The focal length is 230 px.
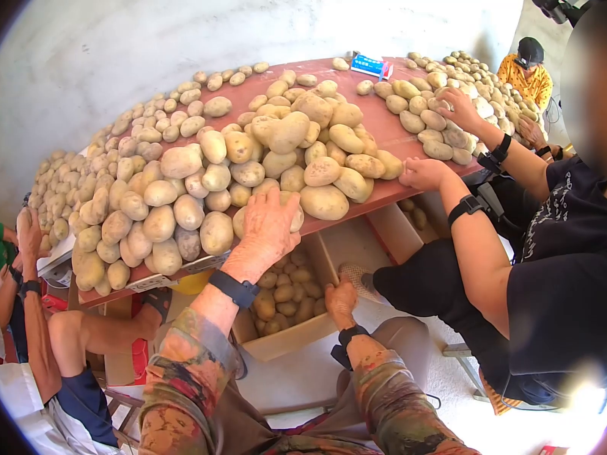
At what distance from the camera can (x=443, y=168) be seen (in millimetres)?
373

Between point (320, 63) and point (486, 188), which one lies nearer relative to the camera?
point (486, 188)

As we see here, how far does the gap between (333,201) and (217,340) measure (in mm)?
290

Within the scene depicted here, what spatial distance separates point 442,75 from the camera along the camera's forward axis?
0.521 metres

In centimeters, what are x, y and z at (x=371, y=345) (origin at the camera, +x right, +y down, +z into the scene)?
(11.9, 21.2, 36.8)

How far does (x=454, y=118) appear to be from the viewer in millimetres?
436

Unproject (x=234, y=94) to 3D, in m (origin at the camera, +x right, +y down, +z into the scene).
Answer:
(-0.249, -0.470, 0.706)

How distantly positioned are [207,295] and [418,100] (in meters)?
0.673

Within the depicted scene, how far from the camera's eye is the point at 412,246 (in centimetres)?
62.1

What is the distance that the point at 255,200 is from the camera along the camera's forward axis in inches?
15.09

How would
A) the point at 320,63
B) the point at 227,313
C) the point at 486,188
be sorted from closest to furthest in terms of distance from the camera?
the point at 227,313
the point at 486,188
the point at 320,63

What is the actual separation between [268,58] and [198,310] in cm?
94.5

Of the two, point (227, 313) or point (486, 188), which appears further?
point (486, 188)

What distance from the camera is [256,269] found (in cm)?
31.2

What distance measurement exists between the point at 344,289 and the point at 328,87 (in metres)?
0.519

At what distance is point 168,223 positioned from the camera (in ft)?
1.081

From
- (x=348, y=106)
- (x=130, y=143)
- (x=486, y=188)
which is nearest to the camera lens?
(x=486, y=188)

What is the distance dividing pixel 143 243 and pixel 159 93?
74.6 cm

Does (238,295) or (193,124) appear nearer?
(238,295)

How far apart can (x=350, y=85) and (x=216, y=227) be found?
68.9 centimetres

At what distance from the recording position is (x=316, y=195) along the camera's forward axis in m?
0.409

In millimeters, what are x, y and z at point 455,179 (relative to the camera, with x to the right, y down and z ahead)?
(275, -86, 352)

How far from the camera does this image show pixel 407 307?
0.474 m
